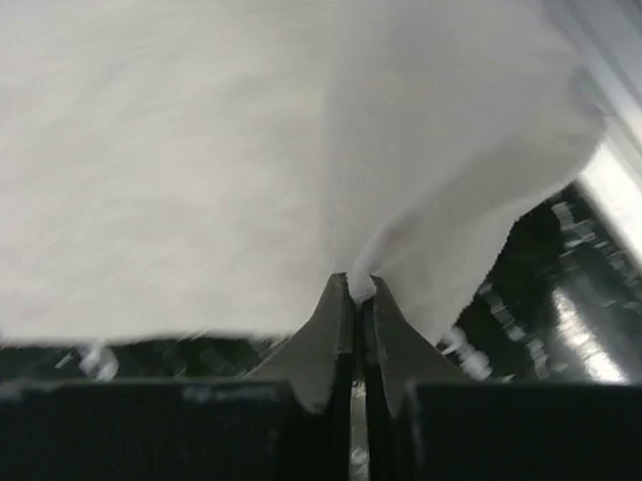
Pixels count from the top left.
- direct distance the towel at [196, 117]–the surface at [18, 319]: 6 inches.
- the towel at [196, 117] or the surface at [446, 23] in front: The surface at [446, 23].
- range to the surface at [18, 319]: 11 inches.
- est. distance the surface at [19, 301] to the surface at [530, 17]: 11 inches.
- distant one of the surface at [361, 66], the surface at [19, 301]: The surface at [19, 301].
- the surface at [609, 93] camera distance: 7 inches.
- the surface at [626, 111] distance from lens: 7 inches.
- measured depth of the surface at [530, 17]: 7 inches.
